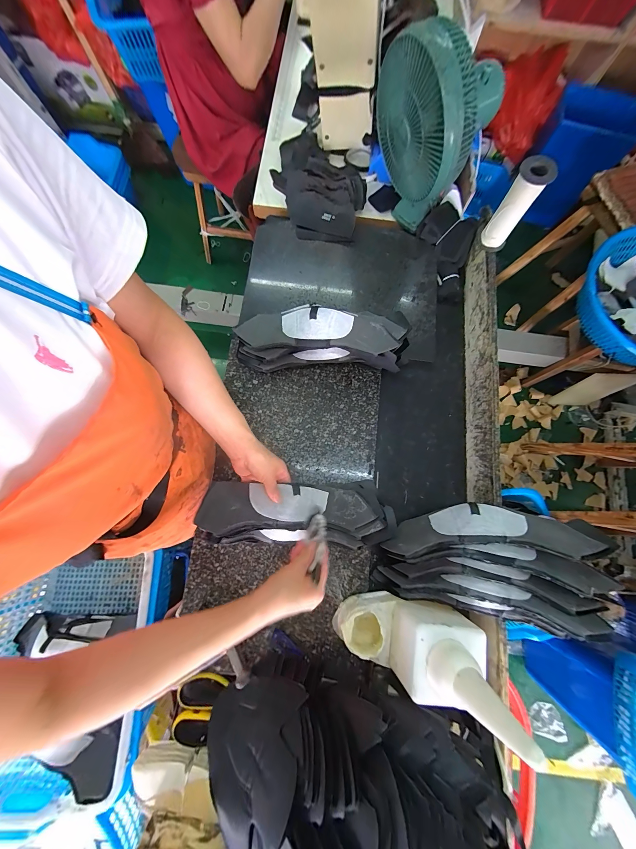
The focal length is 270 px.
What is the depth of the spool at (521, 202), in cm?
52.0
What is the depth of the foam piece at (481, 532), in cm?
46.8
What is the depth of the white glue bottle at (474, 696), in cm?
37.8
